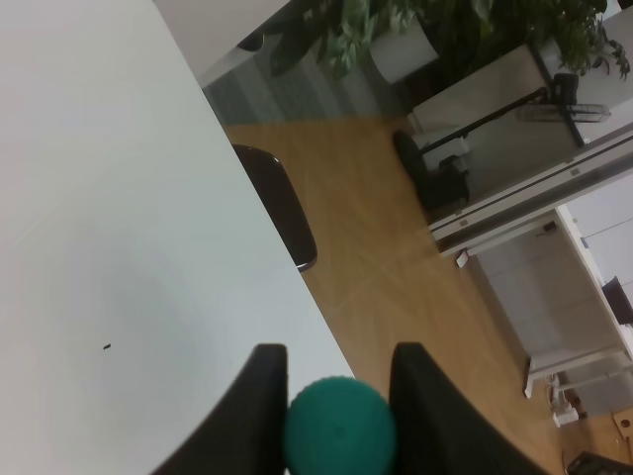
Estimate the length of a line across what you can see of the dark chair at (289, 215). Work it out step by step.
Real size ~ 27.0 cm
Edge pixels: (253, 147), (314, 263)
Size in the image = sqrt((314 - 253)**2 + (263 - 147)**2) = 131 px
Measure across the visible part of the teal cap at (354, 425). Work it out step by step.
Real size ~ 1.9 cm
Edge pixels: (285, 425), (394, 425)
Size in the image = 394 - 285 = 109 px
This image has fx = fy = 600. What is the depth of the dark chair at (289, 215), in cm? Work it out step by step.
Distance from the camera = focal length * real size / size in the image = 600 * 27.0 / 131 = 123.7 cm
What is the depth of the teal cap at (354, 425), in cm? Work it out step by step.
Distance from the camera = focal length * real size / size in the image = 600 * 1.9 / 109 = 10.5 cm
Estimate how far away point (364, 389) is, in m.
0.110
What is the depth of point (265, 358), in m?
0.112
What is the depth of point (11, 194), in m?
0.350
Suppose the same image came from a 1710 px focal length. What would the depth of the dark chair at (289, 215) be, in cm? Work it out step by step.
Distance from the camera = focal length * real size / size in the image = 1710 * 27.0 / 131 = 352.4 cm
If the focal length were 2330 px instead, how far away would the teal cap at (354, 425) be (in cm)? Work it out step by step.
Distance from the camera = focal length * real size / size in the image = 2330 * 1.9 / 109 = 40.6 cm
